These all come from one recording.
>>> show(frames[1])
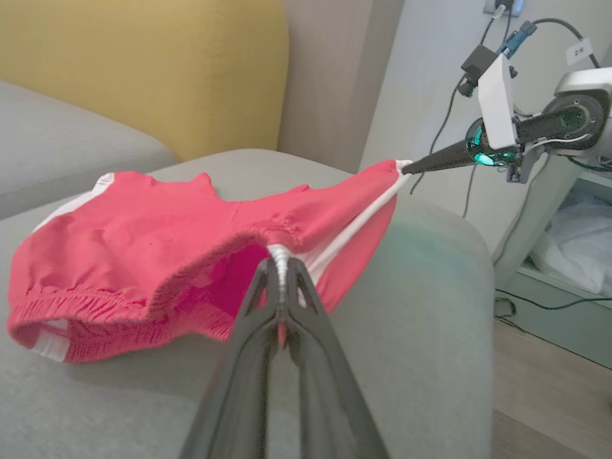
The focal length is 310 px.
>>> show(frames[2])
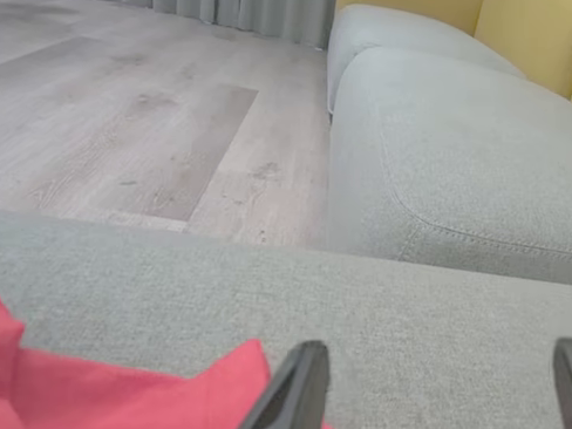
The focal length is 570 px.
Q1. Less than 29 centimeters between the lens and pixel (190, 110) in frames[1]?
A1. Nope

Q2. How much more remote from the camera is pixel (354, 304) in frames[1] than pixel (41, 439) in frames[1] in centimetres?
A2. Pixel (354, 304) in frames[1] is farther by 14 centimeters.

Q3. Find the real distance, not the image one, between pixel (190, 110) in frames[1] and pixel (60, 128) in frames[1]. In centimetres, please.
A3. Close to 26 centimeters.

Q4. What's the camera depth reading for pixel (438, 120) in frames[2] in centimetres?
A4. Pixel (438, 120) in frames[2] sits about 78 centimeters away.

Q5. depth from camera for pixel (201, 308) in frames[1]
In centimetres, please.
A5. Pixel (201, 308) in frames[1] sits about 18 centimeters away.

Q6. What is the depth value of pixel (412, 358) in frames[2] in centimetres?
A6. It's about 24 centimeters away.

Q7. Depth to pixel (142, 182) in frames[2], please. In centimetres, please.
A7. Looks like 134 centimeters.

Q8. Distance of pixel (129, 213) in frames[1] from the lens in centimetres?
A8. 31 centimeters, roughly.

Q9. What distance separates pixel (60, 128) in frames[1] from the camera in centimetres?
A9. Approximately 56 centimeters.

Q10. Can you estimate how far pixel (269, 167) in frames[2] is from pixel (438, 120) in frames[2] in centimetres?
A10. It comes to 79 centimeters.

